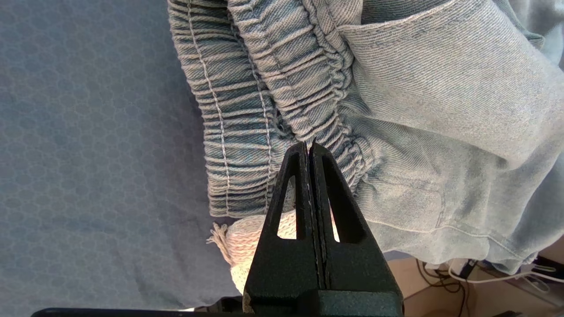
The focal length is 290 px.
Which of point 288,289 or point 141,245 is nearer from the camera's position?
point 288,289

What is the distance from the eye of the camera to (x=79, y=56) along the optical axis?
0.16m

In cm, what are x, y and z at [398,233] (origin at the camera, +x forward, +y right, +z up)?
(21.7, 8.8, -5.4)

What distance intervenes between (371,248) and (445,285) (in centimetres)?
140.4

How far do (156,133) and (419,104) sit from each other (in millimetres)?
155

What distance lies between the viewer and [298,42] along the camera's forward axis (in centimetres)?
13.2

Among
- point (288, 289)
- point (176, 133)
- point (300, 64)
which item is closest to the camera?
point (288, 289)

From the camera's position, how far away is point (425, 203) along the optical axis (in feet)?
0.66

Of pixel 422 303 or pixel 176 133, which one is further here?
pixel 422 303

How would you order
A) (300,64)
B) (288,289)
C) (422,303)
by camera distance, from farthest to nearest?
(422,303) > (300,64) > (288,289)

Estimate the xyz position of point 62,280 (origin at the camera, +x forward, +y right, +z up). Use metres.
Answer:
(0.179, -0.138, -0.074)

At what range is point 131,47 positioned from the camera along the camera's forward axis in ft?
0.56

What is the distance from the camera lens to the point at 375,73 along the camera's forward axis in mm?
136

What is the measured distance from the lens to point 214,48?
144mm

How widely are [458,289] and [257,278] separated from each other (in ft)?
4.93

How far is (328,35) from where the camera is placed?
0.432 ft

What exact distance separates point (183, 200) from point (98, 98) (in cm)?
8.2

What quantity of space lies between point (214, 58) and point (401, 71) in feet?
0.29

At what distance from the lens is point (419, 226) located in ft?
0.69

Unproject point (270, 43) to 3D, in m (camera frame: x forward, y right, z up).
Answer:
(0.131, -0.006, 0.054)

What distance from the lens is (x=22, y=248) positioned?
0.17m

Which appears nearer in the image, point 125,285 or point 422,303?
point 125,285

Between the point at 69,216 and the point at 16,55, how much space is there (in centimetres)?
9.2
